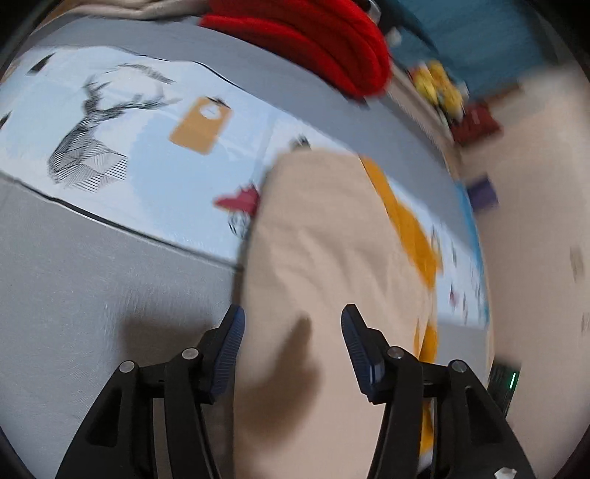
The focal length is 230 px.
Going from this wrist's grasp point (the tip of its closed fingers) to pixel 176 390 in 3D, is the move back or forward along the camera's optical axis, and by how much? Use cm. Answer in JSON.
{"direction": "back", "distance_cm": 7.8}

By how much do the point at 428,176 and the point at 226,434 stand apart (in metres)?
0.957

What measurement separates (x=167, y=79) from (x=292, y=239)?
0.325 m

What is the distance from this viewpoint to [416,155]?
29.71 inches

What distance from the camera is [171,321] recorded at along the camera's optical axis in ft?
0.558

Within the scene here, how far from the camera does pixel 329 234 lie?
202 mm

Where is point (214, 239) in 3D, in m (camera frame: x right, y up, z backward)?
(-0.080, 0.010, -0.217)

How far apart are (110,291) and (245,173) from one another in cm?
20.2

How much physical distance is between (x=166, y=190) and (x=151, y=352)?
0.156m

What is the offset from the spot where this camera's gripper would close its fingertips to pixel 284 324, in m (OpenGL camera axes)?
(-0.007, -0.018, -0.023)

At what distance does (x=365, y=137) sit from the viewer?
1.708 feet

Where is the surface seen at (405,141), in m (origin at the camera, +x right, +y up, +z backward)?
(0.439, 0.426, -0.745)

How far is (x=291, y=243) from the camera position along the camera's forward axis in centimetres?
18.4

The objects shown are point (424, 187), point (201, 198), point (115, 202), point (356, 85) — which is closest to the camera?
point (115, 202)

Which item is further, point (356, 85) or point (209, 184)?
point (356, 85)

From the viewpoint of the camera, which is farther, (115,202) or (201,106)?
(201,106)

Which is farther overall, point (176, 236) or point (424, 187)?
point (424, 187)

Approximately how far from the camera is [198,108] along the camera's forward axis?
0.828 feet

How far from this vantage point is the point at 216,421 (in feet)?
0.498

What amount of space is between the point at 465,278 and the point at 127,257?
0.932 m

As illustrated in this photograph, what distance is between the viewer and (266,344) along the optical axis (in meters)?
0.145

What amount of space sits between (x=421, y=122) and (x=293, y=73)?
960 mm

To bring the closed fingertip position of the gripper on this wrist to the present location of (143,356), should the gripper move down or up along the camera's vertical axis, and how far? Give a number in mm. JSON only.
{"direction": "down", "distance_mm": 56}

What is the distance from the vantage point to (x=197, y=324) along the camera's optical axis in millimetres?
183

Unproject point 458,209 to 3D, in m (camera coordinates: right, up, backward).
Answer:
(0.799, 0.195, -0.886)

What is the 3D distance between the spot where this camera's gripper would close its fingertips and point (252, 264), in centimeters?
5.9

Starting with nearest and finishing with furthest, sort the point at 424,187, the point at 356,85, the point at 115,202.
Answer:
the point at 115,202 → the point at 356,85 → the point at 424,187
